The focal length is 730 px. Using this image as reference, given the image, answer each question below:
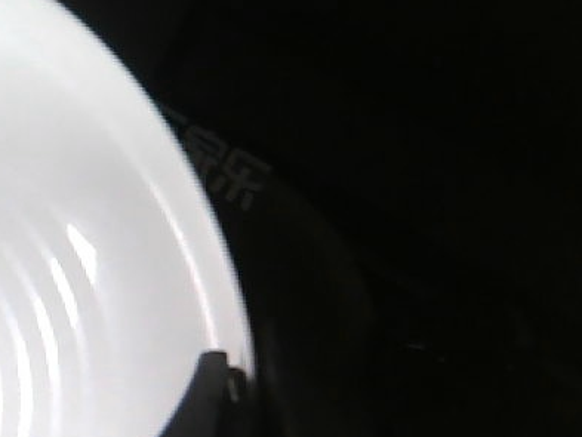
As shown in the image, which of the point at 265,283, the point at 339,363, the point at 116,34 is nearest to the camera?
the point at 339,363

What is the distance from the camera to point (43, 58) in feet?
0.39

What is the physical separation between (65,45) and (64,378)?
5.5 cm

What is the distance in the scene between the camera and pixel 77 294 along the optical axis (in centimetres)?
12.1

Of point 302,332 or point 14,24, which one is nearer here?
point 14,24

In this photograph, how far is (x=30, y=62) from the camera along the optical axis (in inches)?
4.78

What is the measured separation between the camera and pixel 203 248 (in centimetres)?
10.8

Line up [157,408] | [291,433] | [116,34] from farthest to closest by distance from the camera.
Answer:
1. [116,34]
2. [157,408]
3. [291,433]

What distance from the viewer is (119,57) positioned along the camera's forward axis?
233 mm

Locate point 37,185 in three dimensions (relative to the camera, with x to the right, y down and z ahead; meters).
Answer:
(-0.044, -0.006, 0.123)

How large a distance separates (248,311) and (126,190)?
7.2 cm

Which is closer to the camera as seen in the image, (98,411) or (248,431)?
(248,431)

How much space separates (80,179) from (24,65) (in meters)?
0.02

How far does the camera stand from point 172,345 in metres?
0.11

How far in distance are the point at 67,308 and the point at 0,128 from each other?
0.110ft

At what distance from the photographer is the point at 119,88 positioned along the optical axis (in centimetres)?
11.5

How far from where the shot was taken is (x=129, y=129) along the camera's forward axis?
0.377ft

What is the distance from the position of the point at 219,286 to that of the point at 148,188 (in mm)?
20

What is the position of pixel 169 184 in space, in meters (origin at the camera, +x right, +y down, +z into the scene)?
(-0.019, -0.005, 0.111)

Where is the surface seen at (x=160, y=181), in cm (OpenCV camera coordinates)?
(-2.0, -0.6, 11.2)

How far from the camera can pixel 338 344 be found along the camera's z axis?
0.17 meters

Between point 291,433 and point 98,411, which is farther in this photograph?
point 98,411
